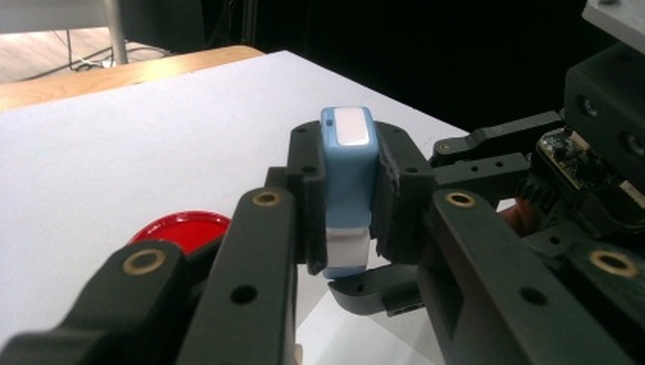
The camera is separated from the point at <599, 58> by 10.2 cm.
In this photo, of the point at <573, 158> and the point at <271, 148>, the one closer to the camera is the point at <573, 158>.
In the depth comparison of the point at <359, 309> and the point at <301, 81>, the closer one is the point at <359, 309>.
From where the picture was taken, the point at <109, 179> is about 25.5 cm away.
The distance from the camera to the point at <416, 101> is 103.9 cm.
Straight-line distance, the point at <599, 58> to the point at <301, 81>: 41.3 cm.
